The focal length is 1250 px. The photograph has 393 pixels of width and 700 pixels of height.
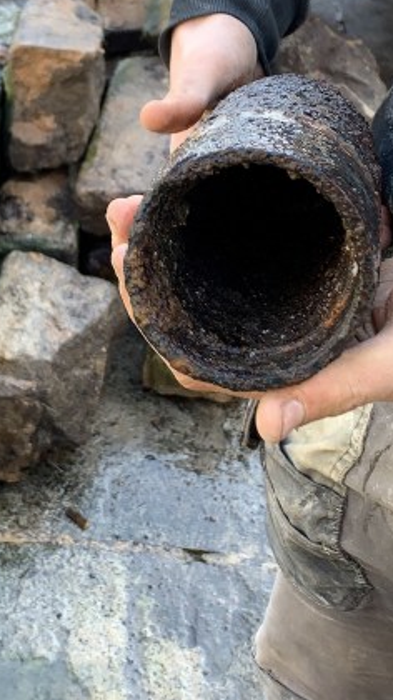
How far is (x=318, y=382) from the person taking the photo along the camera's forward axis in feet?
3.64

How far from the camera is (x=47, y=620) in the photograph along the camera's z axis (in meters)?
2.77

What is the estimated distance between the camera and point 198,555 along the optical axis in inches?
119

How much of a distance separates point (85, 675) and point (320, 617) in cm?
108

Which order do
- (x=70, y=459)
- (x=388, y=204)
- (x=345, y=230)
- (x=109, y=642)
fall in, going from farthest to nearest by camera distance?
(x=70, y=459)
(x=109, y=642)
(x=388, y=204)
(x=345, y=230)

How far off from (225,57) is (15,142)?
208 centimetres

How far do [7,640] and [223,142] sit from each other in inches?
73.3

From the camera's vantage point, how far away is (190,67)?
1487mm

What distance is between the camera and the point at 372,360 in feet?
3.56

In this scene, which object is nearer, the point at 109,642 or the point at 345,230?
the point at 345,230

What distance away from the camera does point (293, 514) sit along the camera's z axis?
5.19ft

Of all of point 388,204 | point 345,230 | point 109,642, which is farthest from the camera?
point 109,642

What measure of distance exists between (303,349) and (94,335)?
2064 mm

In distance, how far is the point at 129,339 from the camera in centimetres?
369

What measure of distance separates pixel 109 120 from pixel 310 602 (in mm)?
2260

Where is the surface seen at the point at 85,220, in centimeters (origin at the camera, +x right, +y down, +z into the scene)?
(-31, -37, 352)

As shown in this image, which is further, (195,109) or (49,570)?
(49,570)

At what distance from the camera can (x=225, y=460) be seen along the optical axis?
10.9 feet

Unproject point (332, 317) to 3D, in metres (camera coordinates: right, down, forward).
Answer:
(0.12, -0.03, 1.10)

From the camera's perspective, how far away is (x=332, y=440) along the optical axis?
59.2 inches

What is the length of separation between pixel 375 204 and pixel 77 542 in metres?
1.97

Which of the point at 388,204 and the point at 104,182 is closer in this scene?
the point at 388,204

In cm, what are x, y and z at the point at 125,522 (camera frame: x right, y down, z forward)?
(-17, 42, 307)
